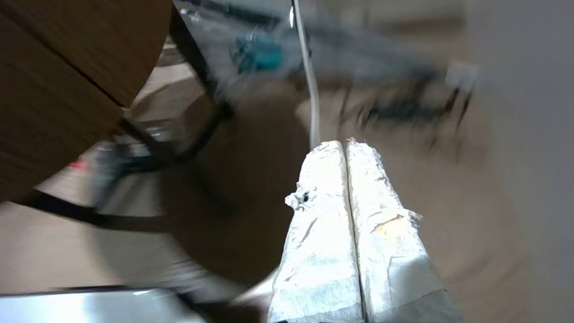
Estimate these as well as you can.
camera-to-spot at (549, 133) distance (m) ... 0.487
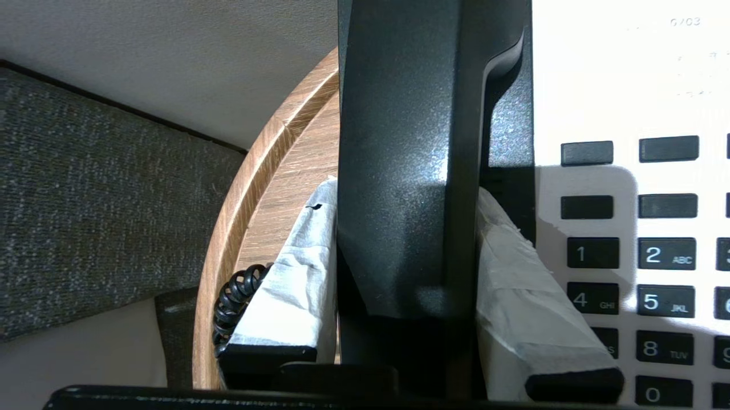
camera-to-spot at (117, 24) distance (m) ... 0.321
